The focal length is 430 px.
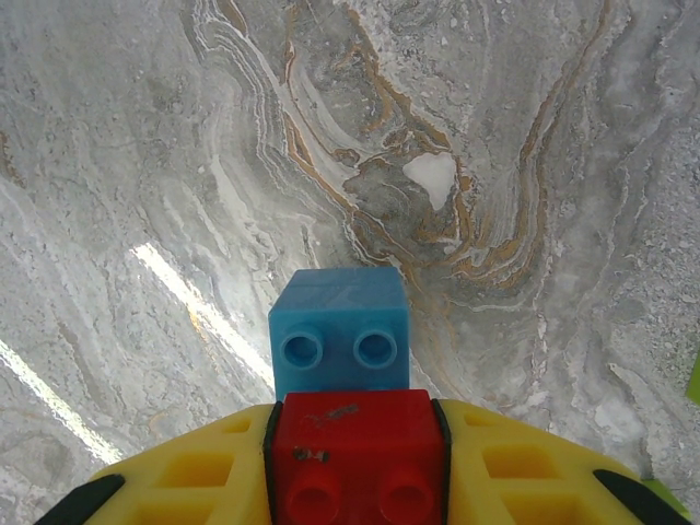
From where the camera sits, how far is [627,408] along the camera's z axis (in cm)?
18.2

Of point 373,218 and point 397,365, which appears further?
point 373,218

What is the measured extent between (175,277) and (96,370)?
58 mm

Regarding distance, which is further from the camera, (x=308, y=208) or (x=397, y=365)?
(x=308, y=208)

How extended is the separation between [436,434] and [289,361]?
0.034 metres

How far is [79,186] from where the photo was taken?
0.169 metres

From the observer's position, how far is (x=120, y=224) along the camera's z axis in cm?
17.1

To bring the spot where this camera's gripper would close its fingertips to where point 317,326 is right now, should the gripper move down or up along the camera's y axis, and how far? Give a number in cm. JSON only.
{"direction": "up", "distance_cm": 2.2}

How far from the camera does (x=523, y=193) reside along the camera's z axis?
163 mm

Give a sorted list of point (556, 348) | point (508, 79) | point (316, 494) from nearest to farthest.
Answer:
point (316, 494), point (508, 79), point (556, 348)

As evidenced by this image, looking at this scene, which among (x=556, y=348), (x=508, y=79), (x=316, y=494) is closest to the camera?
(x=316, y=494)

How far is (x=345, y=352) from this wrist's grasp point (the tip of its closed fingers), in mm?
16

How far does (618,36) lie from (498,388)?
0.142m

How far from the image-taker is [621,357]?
6.97 inches

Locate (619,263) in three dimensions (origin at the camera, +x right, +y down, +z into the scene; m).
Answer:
(0.106, 0.000, 0.168)

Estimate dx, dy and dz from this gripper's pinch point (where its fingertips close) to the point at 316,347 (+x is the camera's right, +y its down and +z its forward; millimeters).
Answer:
(-9, -17, 1)

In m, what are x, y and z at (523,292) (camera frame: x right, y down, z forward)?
(0.069, 0.012, 0.172)

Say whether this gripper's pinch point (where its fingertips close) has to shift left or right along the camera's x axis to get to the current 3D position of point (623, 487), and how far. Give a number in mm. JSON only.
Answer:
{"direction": "right", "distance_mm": 36}

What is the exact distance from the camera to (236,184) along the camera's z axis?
16.6 centimetres

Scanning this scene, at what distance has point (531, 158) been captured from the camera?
160 mm

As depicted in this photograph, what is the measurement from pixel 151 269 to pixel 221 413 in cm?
7.0

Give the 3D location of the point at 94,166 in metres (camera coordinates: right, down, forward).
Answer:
(-0.101, -0.038, 0.167)

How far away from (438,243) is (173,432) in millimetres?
144

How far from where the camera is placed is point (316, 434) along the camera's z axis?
0.256ft

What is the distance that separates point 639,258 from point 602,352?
4.1cm

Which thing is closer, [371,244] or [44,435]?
[371,244]

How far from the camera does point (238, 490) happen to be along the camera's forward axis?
0.201 feet
